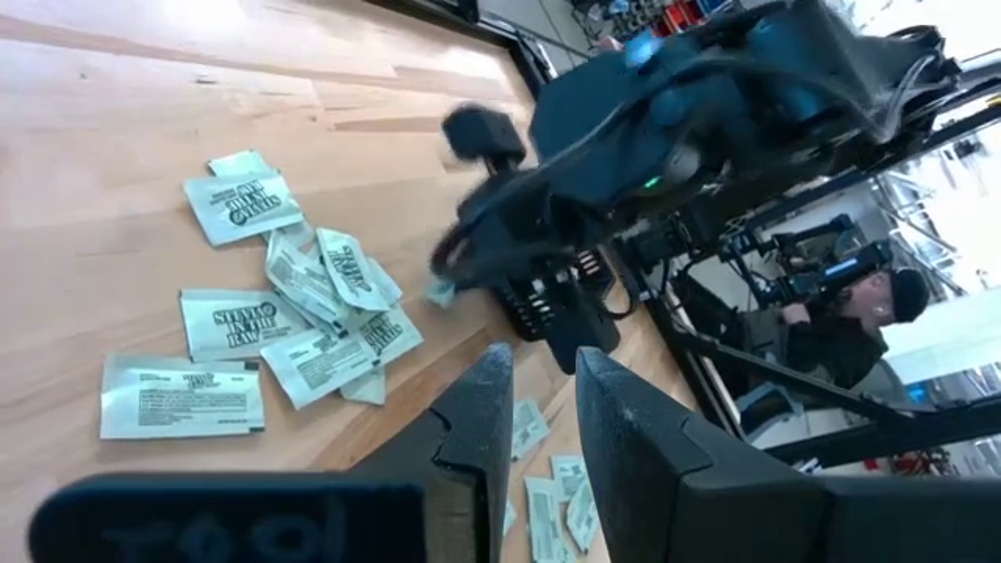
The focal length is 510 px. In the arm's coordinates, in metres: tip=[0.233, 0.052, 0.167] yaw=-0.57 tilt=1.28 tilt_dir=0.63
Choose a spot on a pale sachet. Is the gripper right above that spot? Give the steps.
Pale sachet: pixel (238, 321)
Spot straight below the gripper: (176, 537)
Gap right in the picture ≈ -0.013 m (as if seen from straight overhead; perspective puts the point's pixel right of the landing spot)
Gap up in the picture ≈ 0.096 m
Picture right, in the arm's axes = (cos(yaw), sin(yaw)) = (cos(-0.57), sin(-0.57)) = (0.842, -0.540)
Picture up, in the arm's axes = (-sin(yaw), cos(yaw)) = (0.540, 0.842)
Move = gap right · picture right + gap up · picture up = -0.013 · (0.842, -0.540) + 0.096 · (0.540, 0.842) = (0.041, 0.088) m
Target = tip + move = (0.233, 0.052) + (0.041, 0.088) = (0.274, 0.140) m
Length of the move = √(0.041² + 0.088²) = 0.097 m
Lined up (within 0.02 m)? 0.097 ≥ 0.02, so no
